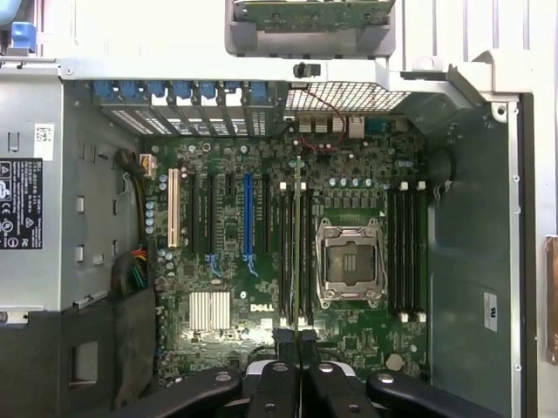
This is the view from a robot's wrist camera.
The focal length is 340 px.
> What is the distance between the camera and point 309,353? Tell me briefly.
The scene depth at point 309,353 is 117 millimeters.
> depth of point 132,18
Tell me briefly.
In camera coordinates, point 132,18 has a depth of 411 millimeters.
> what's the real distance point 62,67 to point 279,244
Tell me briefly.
The 3D distance between point 62,67 and point 279,244 comes to 254 millimeters.
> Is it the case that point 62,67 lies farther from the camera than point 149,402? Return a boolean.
true
